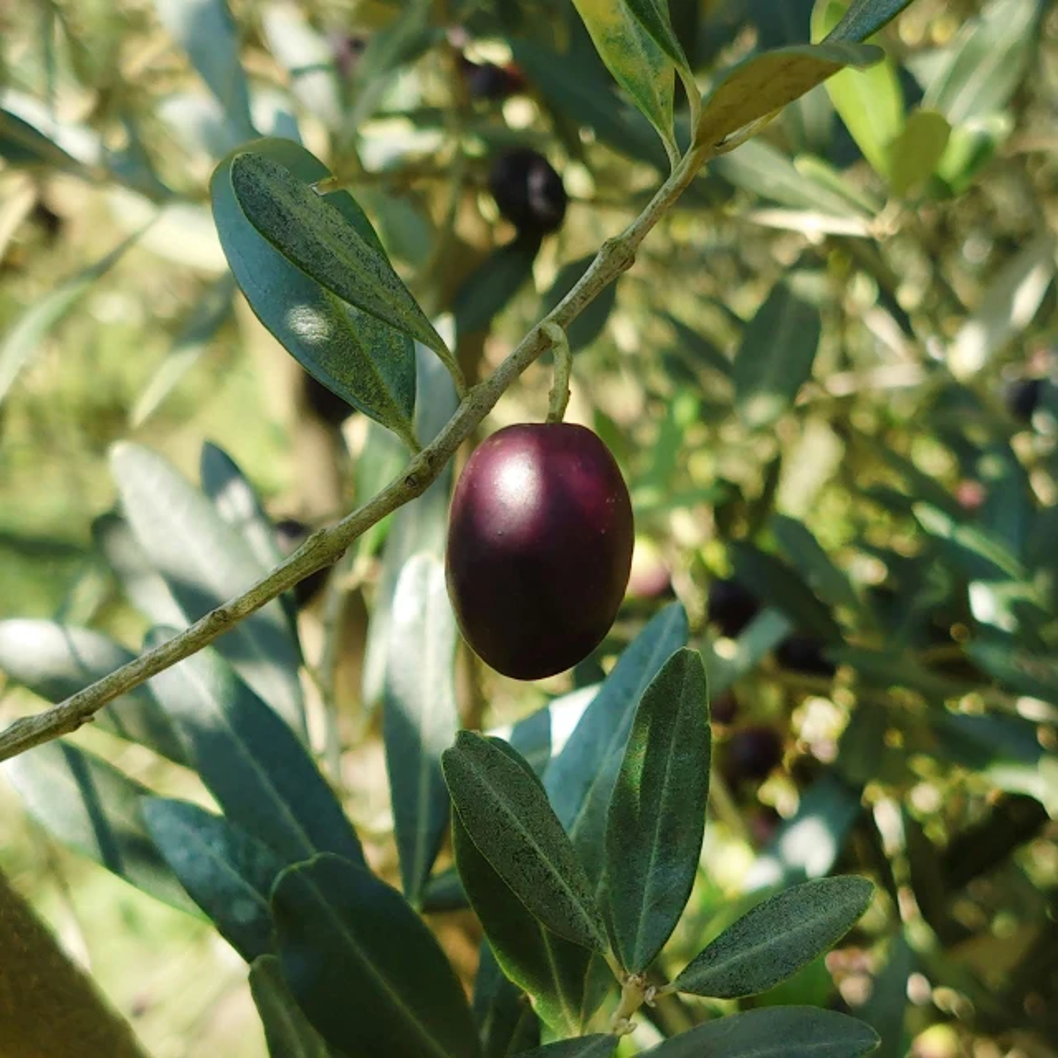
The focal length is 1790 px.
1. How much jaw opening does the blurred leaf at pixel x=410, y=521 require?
1.1 cm
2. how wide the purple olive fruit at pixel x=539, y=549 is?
1.5 cm
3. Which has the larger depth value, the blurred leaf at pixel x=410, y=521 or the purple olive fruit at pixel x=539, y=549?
the blurred leaf
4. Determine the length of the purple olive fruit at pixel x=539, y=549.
2.1 cm
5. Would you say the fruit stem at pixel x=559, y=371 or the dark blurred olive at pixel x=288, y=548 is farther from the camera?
the dark blurred olive
